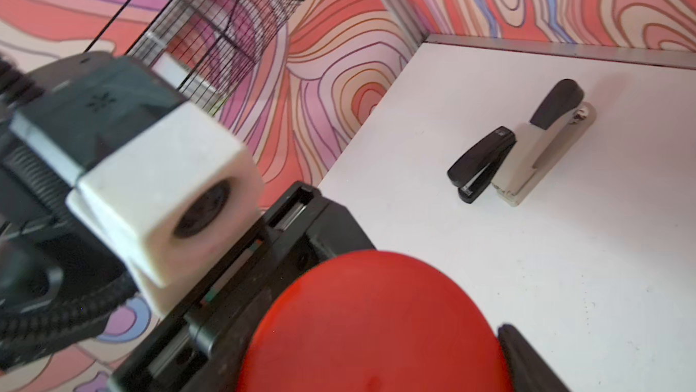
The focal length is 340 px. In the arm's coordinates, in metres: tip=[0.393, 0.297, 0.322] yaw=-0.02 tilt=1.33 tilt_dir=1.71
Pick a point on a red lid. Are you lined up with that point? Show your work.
Red lid: pixel (376, 368)
Going straight down, the gripper lands at: (381, 345)
Gap right in the image ~ 0.009 m
Gap up in the image ~ -0.010 m
Image right, in the arm's axes = (cos(yaw), sin(yaw)) = (cos(-0.02), sin(-0.02)) = (1.000, -0.020)
Image up, in the arm's axes = (-sin(yaw), cos(yaw)) = (0.020, 1.000)
Move = gap right * image right + gap up * image up = 0.009 * (1.000, -0.020) + (-0.010) * (0.020, 1.000) = (0.009, -0.010) m
New position = tip + move = (0.393, 0.297) + (0.009, -0.010) = (0.402, 0.287) m
Distance to move = sqrt(0.009**2 + (-0.010)**2) = 0.013 m
Lined up (within 0.02 m)? 0.013 < 0.02, so yes
